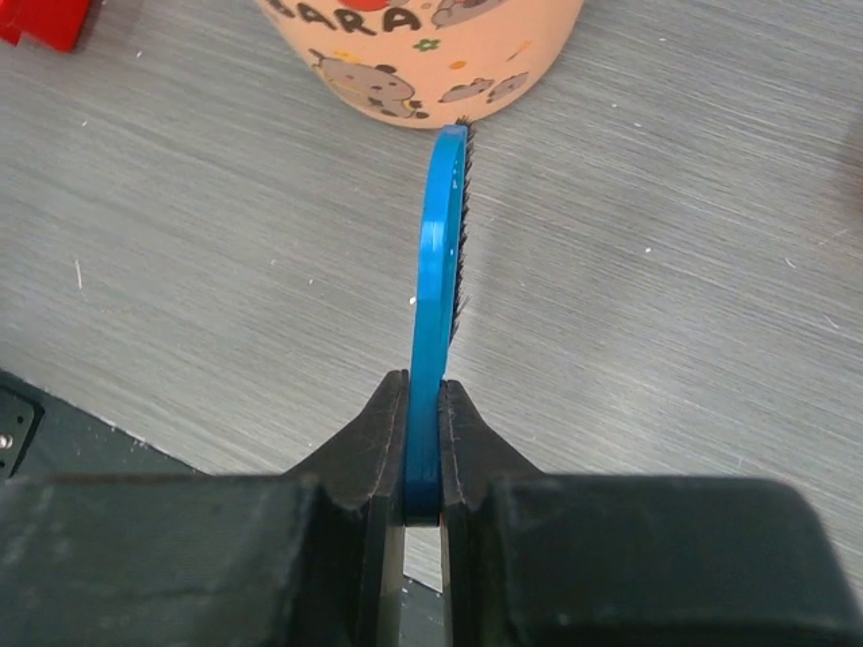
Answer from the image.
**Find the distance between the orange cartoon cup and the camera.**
26.8 cm

